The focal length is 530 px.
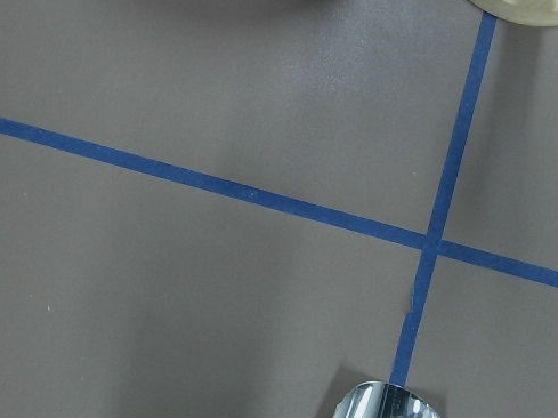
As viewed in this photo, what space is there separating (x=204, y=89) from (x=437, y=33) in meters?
0.158

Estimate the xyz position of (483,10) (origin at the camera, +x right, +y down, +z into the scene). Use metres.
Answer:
(0.136, -0.132, 0.342)

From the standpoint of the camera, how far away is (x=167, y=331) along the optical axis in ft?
1.091

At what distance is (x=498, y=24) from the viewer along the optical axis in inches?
13.44

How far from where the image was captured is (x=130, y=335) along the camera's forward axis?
1.092ft

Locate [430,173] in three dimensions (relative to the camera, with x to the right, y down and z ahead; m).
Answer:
(0.098, -0.023, 0.335)

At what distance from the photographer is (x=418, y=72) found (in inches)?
13.40

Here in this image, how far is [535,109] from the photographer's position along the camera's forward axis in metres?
0.337

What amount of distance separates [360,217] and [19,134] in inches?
8.80

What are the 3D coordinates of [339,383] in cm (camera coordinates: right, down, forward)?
(3.7, 10.7, 32.8)

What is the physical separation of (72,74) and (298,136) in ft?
0.498

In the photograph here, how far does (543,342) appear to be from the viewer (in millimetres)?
326

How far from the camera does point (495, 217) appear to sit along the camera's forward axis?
332 mm

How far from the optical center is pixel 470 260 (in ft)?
1.085

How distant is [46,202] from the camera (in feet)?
1.114

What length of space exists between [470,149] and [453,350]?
12.8cm

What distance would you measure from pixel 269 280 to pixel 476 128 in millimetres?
165

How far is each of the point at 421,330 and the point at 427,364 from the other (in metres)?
0.021
